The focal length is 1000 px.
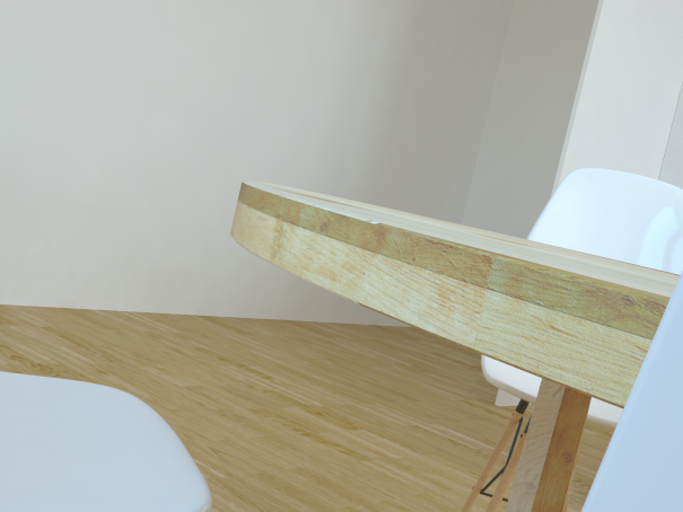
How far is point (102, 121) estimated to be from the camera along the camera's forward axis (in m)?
3.92

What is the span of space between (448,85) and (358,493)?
11.8ft

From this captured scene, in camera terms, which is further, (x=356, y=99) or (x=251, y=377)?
(x=356, y=99)

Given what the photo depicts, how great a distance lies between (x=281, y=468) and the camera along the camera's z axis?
257 cm

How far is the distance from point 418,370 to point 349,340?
51 centimetres

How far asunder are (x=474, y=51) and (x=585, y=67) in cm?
187

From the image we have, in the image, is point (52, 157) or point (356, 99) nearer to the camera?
point (52, 157)

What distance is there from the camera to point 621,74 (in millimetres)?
4272

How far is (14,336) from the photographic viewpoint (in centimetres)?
329

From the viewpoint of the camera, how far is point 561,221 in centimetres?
209

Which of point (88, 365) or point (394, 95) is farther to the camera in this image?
point (394, 95)

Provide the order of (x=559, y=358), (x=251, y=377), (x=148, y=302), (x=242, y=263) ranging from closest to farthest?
(x=559, y=358) < (x=251, y=377) < (x=148, y=302) < (x=242, y=263)

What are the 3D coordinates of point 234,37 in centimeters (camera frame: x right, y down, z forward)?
(-47, -97, 437)

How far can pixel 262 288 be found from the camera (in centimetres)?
489

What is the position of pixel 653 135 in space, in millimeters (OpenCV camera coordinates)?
(1418, -551, 4656)

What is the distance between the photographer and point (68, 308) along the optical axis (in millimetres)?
4000

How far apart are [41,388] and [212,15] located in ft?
11.2

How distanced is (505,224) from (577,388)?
5408mm

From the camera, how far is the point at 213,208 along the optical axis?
4513 millimetres

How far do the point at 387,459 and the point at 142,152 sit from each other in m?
1.85

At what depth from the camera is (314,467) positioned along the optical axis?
2.65 meters

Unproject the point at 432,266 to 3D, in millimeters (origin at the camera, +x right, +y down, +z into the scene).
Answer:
(66, 8, 735)

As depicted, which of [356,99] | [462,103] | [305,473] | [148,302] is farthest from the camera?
[462,103]
